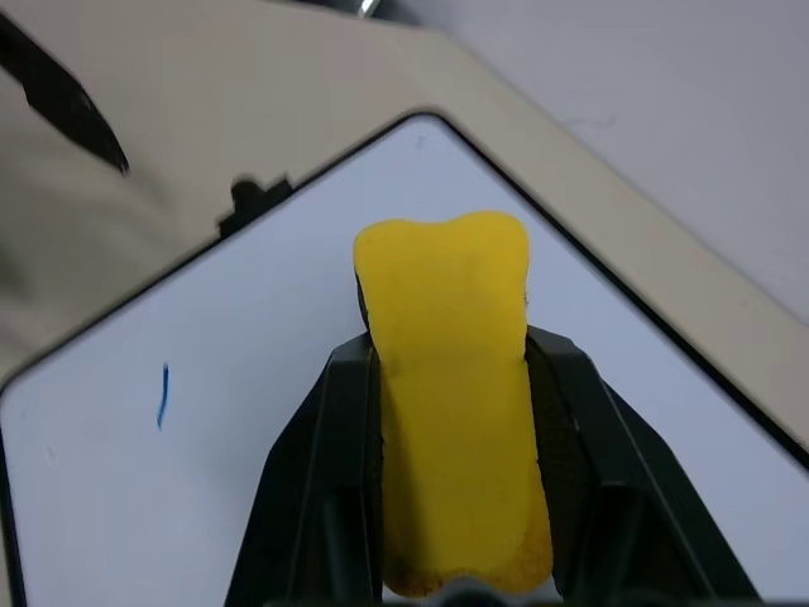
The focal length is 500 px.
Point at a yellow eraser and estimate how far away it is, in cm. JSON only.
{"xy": [464, 511], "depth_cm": 8.1}
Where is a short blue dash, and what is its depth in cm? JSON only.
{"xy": [164, 398], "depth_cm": 15.9}
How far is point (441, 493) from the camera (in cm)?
8.2
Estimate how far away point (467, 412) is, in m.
0.09
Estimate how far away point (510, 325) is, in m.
0.09
